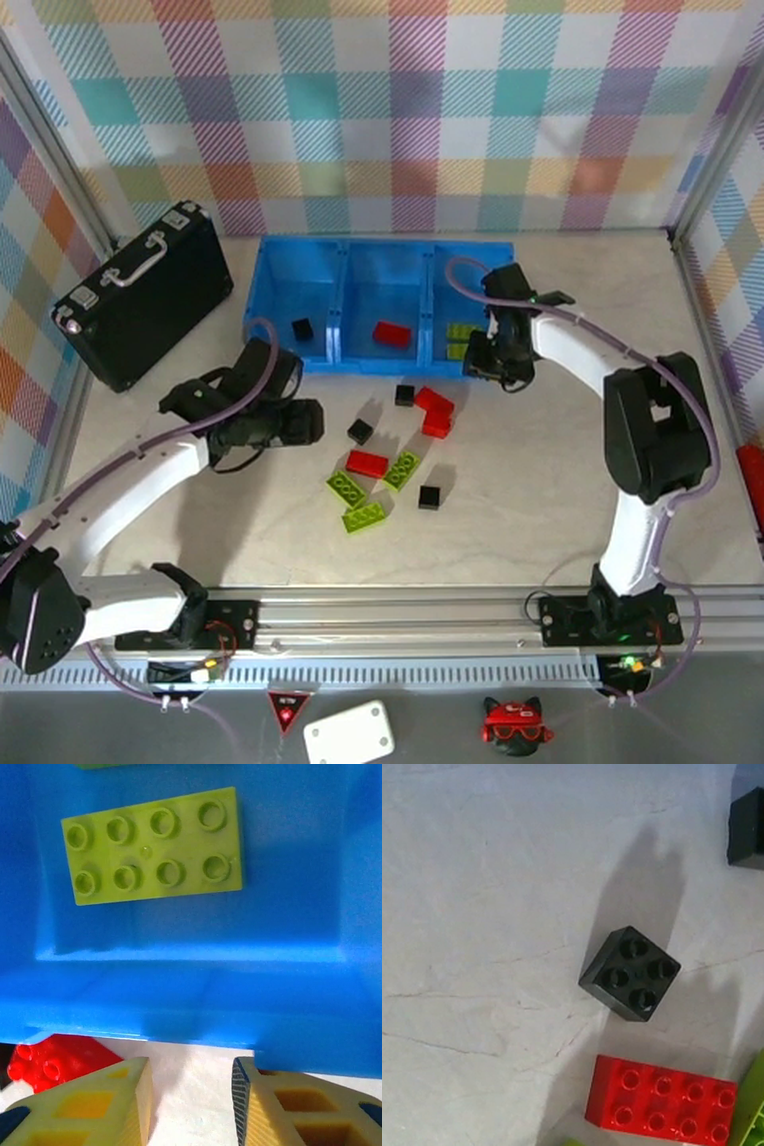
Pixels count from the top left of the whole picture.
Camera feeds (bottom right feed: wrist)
Quick question, how long is the long red brick located at (x=660, y=1099) (centimeters)? Number only. -> 6.7
Measure the width of the long red brick located at (x=660, y=1099) from the image. (in centimeters) Number only. -> 3.1
How far does the long red brick located at (x=660, y=1099) sit from the black cube located at (x=630, y=972) (centimeters)? Number only. -> 5.8
